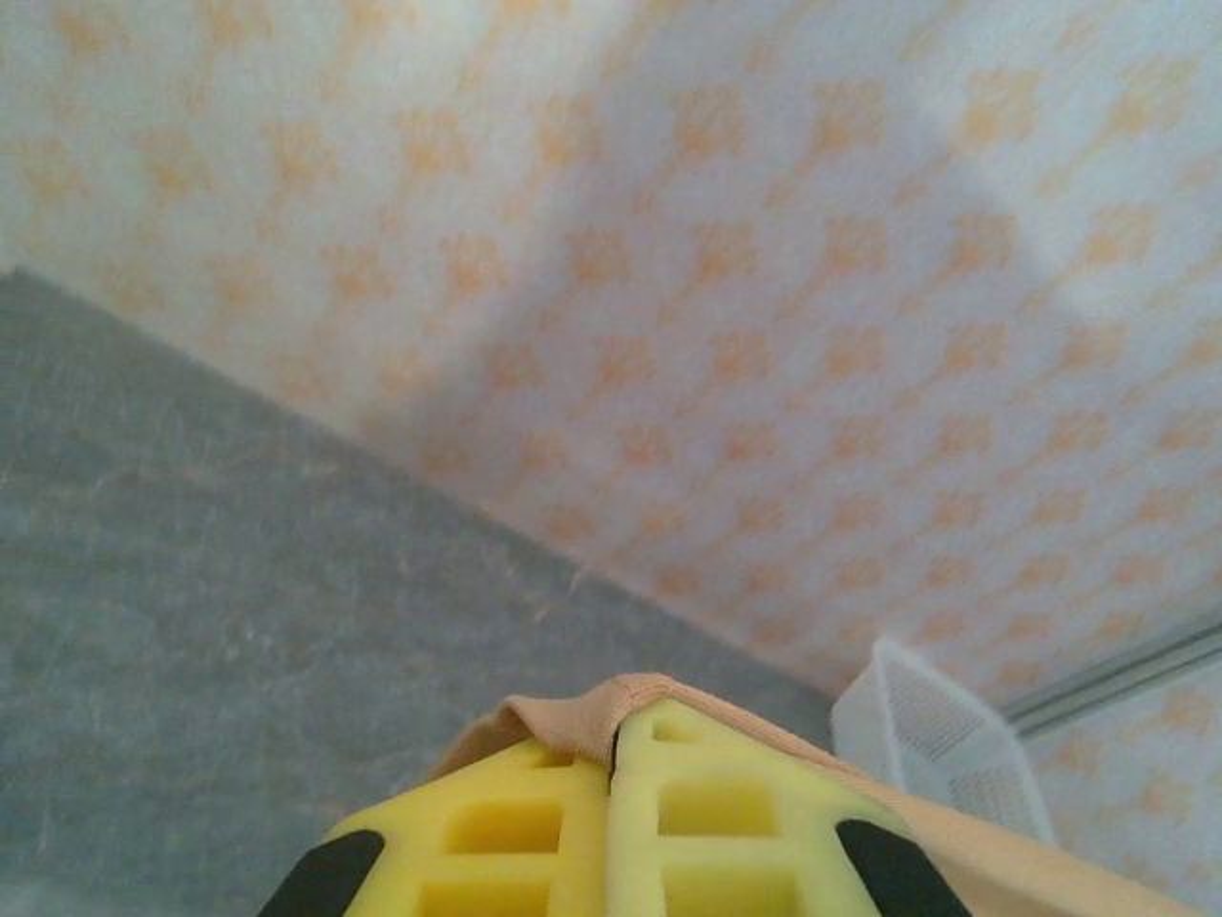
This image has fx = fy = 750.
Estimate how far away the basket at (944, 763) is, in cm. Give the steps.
True size: about 25.6 cm
Opposite edges: (848, 688), (1041, 800)
Apparent size = sqrt((1041 - 848)^2 + (800 - 688)^2) = 223 px
Depth = focal length * true size / apparent size = 750 * 25.6 / 223 = 86.1 cm
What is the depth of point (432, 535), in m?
0.682
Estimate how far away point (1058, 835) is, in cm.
84.4
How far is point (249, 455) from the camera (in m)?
0.614
